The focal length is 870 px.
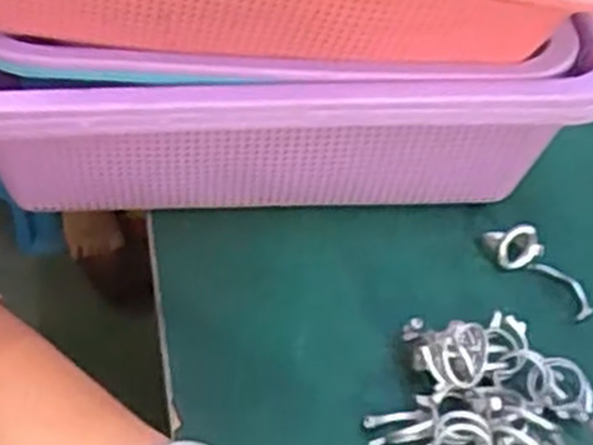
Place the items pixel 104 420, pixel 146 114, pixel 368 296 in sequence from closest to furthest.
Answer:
pixel 104 420 < pixel 146 114 < pixel 368 296

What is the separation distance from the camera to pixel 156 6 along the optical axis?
13.48 inches

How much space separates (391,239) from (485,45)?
0.104 m

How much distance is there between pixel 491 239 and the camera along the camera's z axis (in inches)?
16.68

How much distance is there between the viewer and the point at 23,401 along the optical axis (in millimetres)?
264

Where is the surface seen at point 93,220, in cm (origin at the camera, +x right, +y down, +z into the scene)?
(-30.8, -0.2, 129.1)

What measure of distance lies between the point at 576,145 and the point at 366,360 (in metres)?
0.190

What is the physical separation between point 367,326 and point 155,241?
0.104 metres

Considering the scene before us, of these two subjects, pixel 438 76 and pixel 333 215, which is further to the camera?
pixel 333 215

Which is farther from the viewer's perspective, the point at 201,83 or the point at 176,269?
the point at 176,269

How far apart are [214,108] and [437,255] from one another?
5.38 inches

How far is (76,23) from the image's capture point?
1.137 ft

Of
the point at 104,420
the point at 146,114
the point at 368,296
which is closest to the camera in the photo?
the point at 104,420

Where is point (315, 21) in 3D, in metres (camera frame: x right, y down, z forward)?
(0.007, -0.081, 0.351)

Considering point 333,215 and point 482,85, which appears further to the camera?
point 333,215

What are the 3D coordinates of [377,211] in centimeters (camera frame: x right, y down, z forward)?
(3.8, -0.6, 43.5)

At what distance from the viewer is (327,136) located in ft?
1.201

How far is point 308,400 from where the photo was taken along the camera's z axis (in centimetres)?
35.7

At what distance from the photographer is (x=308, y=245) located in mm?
416

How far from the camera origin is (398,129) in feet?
1.205

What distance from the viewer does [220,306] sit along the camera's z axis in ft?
1.255

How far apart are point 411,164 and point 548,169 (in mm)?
98

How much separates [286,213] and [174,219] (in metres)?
0.055
